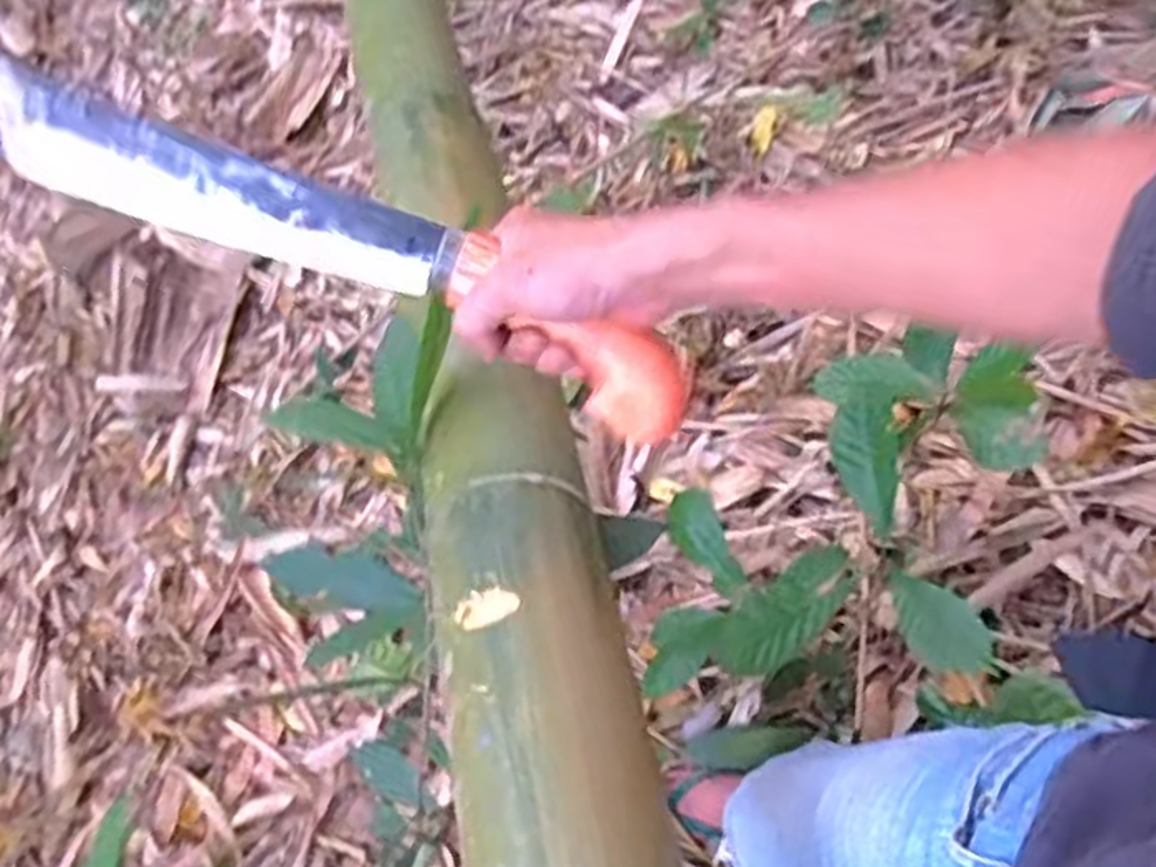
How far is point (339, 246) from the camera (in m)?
0.542
